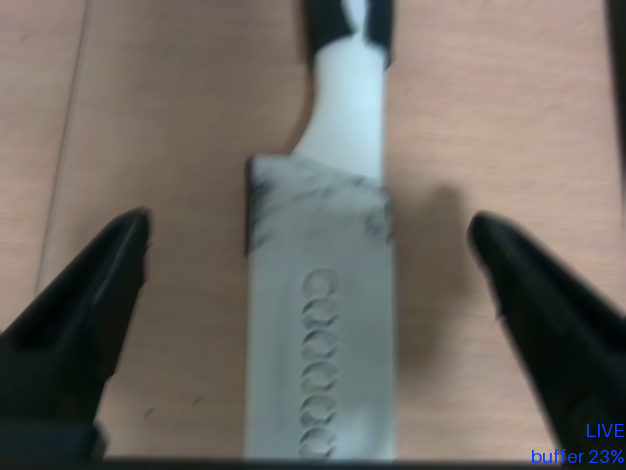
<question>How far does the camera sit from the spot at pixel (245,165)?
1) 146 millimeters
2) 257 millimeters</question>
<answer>1</answer>
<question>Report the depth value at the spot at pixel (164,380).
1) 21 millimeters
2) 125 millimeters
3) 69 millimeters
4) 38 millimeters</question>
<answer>2</answer>
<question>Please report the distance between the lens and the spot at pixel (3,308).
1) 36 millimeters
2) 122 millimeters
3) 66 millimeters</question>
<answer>2</answer>
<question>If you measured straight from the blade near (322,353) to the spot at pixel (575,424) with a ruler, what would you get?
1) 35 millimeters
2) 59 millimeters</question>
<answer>2</answer>
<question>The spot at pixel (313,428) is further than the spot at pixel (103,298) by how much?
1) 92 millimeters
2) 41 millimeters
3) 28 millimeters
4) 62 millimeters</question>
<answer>3</answer>
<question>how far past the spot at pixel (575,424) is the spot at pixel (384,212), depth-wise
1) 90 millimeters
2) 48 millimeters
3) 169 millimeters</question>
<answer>2</answer>
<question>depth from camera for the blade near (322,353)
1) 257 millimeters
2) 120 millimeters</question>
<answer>2</answer>
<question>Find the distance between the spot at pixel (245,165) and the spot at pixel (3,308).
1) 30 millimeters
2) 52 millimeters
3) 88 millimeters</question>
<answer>3</answer>
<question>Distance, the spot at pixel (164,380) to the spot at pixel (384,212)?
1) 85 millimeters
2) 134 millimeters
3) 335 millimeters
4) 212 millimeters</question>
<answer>1</answer>
